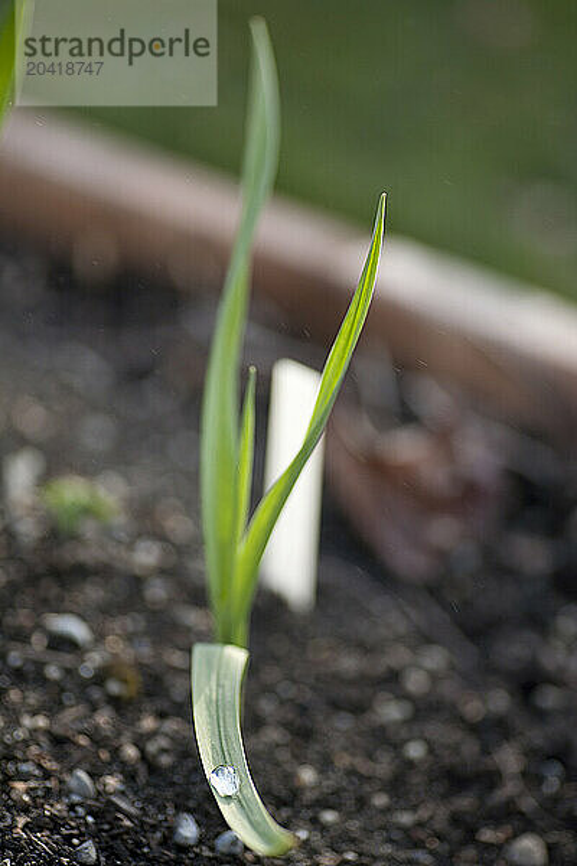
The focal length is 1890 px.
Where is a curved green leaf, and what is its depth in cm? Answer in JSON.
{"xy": [315, 432], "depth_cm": 44.9}
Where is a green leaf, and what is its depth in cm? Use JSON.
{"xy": [231, 339], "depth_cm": 49.0}
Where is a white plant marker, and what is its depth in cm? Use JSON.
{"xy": [305, 494], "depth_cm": 58.4}
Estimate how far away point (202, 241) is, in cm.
72.9
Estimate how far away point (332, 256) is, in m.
0.71
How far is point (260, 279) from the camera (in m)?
0.73
